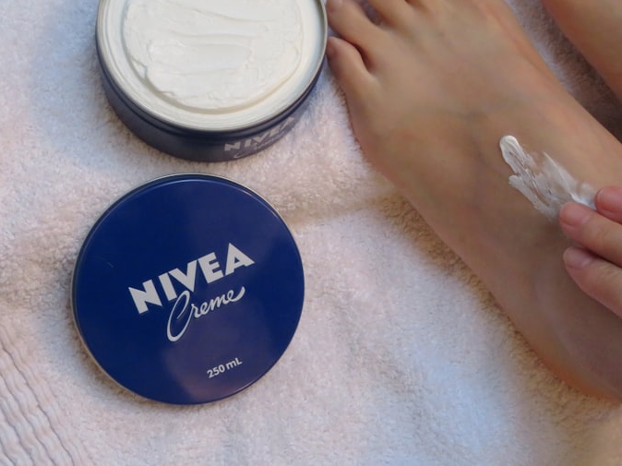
- So how far away from us is the nivea creme tin near 210,41 in this picture? (Unit: centimeters)
- about 60.7cm
- In the actual world, the blue tin lid with logo near 188,289 is how far from the nivea creme tin near 210,41? (Unit: centimeters)
- about 12.0cm
- Estimate the camera's range to the blue tin lid with logo near 188,289. (Unit: centimeters)
- about 62.1cm
- please estimate depth for the point at 349,15
(Unit: centimeters)
- about 68.0cm
- How far away from the viewer does the point at 105,185 sit? (Unit: centimeters)
- about 62.8cm
- What's the z-distance of the point at 182,285 from the camera? (Unit: centimeters)
- about 61.9cm
